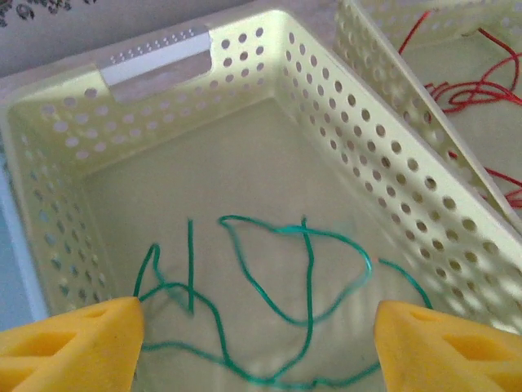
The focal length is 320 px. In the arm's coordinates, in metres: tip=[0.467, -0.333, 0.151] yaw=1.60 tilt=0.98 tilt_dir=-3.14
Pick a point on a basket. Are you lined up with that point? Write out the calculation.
Basket: at (278, 136)
Where the gripper would land, going straight down: (248, 352)
Offset right in the image ≈ 0.023 m
Offset up in the image ≈ 0.171 m
Image right, in the arm's axes = (cos(yaw), sin(yaw)) = (cos(1.60), sin(1.60)) = (-0.029, 1.000)
Image up, in the arm's axes = (-sin(yaw), cos(yaw)) = (-1.000, -0.029)
Move = offset right × image right + offset up × image up = 0.023 × (-0.029, 1.000) + 0.171 × (-1.000, -0.029) = (-0.172, 0.018) m
Goal = tip + move = (0.467, -0.333) + (-0.172, 0.018) = (0.295, -0.315) m
Length of the move = √((-0.172)² + 0.018²) = 0.173 m
Lined up (within 0.02 m)? 0.173 ≥ 0.02, so no
